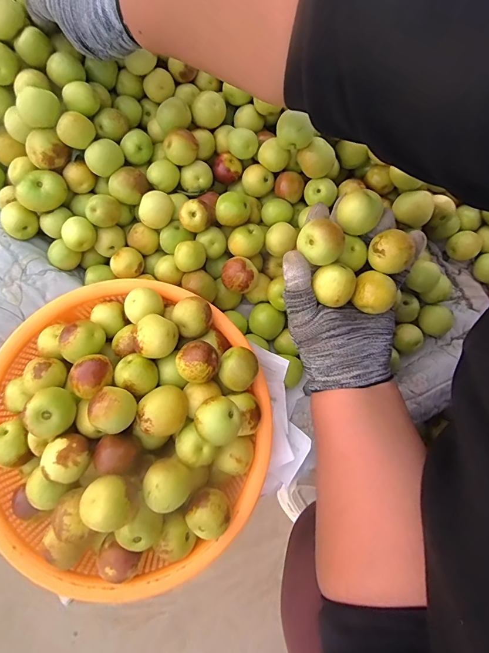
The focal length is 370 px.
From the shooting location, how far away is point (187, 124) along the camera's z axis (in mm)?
387

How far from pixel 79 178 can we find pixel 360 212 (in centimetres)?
29.4

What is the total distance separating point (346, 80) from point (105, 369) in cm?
27.7

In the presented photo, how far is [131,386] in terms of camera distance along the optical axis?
12.12 inches

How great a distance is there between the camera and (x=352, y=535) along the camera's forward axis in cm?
27.1

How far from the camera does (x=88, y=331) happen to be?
1.075ft

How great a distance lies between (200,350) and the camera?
12.19 inches

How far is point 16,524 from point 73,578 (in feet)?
0.224

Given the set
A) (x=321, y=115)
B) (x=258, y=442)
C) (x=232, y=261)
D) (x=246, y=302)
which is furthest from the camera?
(x=246, y=302)

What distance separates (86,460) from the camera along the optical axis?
0.302m

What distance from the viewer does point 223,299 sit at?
1.371ft

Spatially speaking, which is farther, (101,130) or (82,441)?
(101,130)

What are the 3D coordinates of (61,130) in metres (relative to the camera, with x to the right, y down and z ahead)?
(-0.185, -0.199, 0.344)

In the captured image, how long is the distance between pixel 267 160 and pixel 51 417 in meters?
0.325

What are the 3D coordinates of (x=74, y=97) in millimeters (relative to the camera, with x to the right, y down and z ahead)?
(-175, -235, 347)

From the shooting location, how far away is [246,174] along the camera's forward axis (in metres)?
0.405

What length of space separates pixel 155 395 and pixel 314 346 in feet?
0.453

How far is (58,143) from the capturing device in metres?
0.356

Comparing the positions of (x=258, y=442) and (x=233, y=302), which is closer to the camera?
(x=258, y=442)

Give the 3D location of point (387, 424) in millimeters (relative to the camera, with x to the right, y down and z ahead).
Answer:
(110, 73, 298)

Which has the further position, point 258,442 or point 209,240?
point 209,240

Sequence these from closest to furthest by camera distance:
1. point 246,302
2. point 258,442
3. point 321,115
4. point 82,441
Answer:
point 321,115 → point 82,441 → point 258,442 → point 246,302

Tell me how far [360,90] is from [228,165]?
21.6cm
